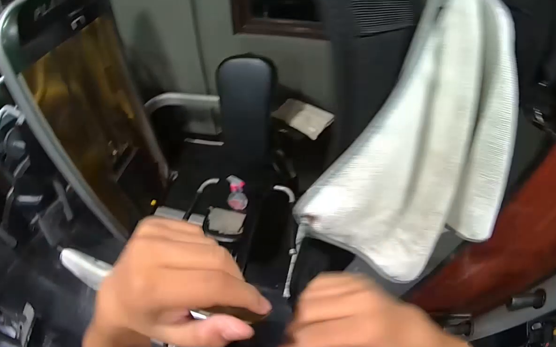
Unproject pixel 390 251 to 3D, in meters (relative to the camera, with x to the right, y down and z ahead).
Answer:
(0.123, 0.089, 0.295)

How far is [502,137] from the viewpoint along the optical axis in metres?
0.200

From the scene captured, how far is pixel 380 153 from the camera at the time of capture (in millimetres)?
220

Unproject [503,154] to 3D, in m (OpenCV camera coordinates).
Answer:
(0.211, -0.013, 0.209)

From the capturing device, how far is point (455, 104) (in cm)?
20.0

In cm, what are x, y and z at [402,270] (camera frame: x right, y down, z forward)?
(14.3, 11.5, 30.1)

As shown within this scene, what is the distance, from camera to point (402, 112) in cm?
20.4

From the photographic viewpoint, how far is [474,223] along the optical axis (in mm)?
269

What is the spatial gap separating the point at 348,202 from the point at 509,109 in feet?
0.545

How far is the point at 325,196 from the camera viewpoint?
23.1cm

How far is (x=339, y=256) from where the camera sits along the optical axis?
1.117ft

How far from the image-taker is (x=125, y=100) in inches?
54.41

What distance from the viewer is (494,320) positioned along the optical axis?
91.0 centimetres
